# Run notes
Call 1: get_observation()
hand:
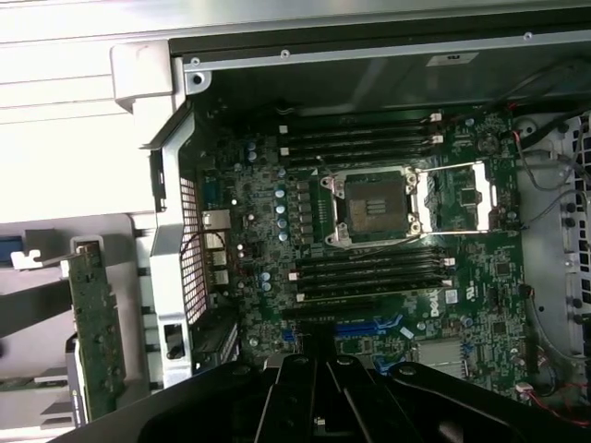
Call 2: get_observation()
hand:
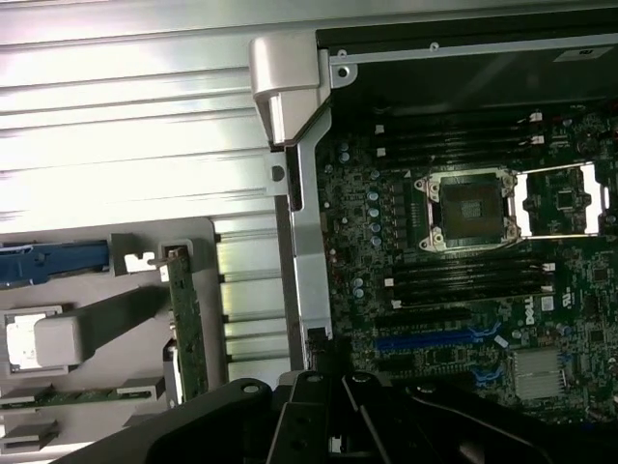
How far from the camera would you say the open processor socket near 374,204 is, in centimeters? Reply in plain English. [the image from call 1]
That's 34.9 cm.
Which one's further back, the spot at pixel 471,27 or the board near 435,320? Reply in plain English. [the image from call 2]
The board near 435,320 is deeper.
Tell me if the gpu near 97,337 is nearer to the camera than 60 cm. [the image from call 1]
Yes.
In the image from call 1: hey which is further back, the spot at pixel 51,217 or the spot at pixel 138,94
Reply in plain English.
Looks like the spot at pixel 51,217.
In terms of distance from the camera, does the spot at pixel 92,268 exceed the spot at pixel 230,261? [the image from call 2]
No.
